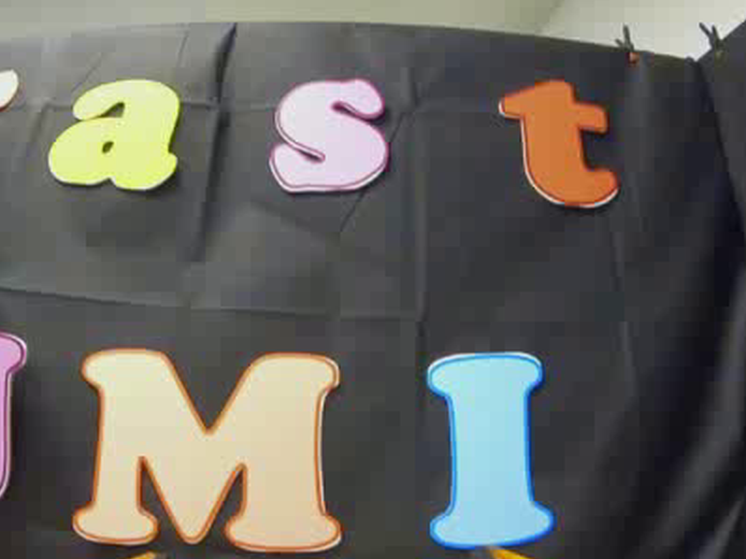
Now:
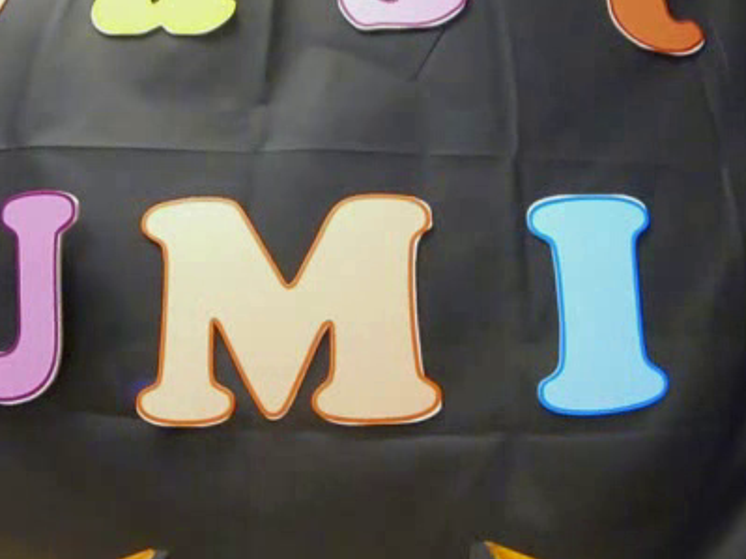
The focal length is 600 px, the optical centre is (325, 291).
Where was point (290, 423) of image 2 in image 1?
[206, 547]
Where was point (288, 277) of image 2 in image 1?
[208, 425]
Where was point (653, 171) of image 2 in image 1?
[552, 327]
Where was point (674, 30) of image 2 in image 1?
[587, 181]
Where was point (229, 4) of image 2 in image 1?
[171, 161]
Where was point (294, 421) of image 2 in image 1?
[210, 546]
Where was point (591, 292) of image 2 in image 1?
[483, 443]
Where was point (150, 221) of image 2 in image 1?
[90, 368]
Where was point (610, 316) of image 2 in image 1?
[500, 464]
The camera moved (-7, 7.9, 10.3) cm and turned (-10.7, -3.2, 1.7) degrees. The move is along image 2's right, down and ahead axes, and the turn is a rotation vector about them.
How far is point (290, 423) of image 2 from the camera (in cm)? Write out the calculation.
Same point in image 1: (206, 547)
Lens distortion: too large to triangulate
Depth by eye ≈ 72.0 cm
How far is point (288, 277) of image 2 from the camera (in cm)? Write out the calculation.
Same point in image 1: (208, 425)
Lens distortion: too large to triangulate
Depth by eye ≈ 75.4 cm
